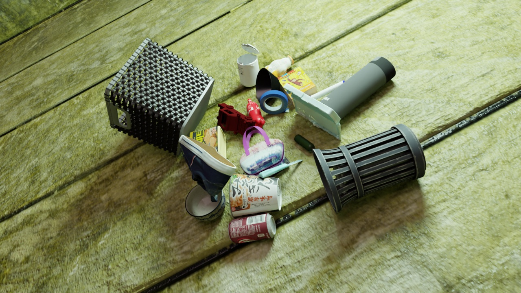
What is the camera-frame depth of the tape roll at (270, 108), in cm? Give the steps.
Edge pixels: (259, 101), (288, 101)
Physical span across the view ≈ 9.5 cm
Span in pixels = 288 − 259 = 29 px
Focal length ≈ 370 px
Depth = focal length × physical span ÷ span in pixels = 370 × 9.5 ÷ 29 = 121.2 cm
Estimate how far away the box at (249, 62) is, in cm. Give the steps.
Edge pixels: (247, 43), (249, 87)
Physical span across the view ≈ 15.4 cm
Span in pixels = √((249 − 247)² + (87 − 43)²) = 44 px
Depth = focal length × physical span ÷ span in pixels = 370 × 15.4 ÷ 44 = 129.5 cm
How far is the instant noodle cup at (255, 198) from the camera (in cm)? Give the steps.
Edge pixels: (228, 195), (281, 195)
Physical span across the view ≈ 14.1 cm
Span in pixels = 281 − 228 = 53 px
Depth = focal length × physical span ÷ span in pixels = 370 × 14.1 ÷ 53 = 98.4 cm
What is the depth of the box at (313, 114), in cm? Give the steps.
Edge pixels: (284, 85), (341, 84)
Physical span across the view ≈ 16.5 cm
Span in pixels = √((341 − 284)² + (85 − 84)²) = 57 px
Depth = focal length × physical span ÷ span in pixels = 370 × 16.5 ÷ 57 = 107.1 cm
